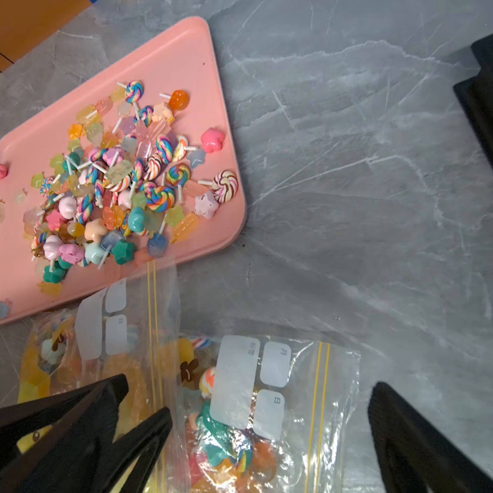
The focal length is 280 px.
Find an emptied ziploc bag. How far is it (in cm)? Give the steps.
Position in the image: (270, 391)
Edge pixels: (186, 414), (350, 414)
Span in pixels = 350 − 186 = 164 px
Physical span ≈ 11.7 cm
Distance = focal length × physical span / span in pixels = 280 × 11.7 / 164 = 20.0 cm
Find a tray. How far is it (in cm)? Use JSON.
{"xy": [180, 48], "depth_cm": 33.4}
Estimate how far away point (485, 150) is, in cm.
19.1
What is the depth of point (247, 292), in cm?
23.7
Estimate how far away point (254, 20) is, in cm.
30.4
